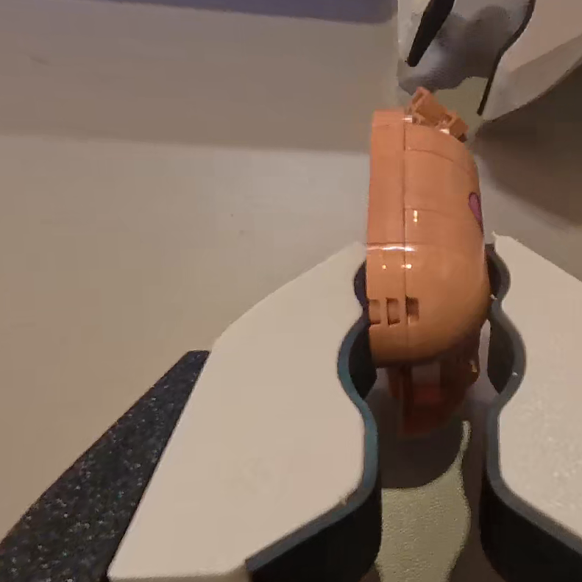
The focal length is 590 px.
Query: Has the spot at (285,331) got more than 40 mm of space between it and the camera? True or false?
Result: true
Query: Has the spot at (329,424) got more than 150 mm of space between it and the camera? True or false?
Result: false
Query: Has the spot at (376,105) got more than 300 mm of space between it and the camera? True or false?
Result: false
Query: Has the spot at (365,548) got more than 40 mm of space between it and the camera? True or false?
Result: true
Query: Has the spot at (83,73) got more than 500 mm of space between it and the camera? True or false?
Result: false
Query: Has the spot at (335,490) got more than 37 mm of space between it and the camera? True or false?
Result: true
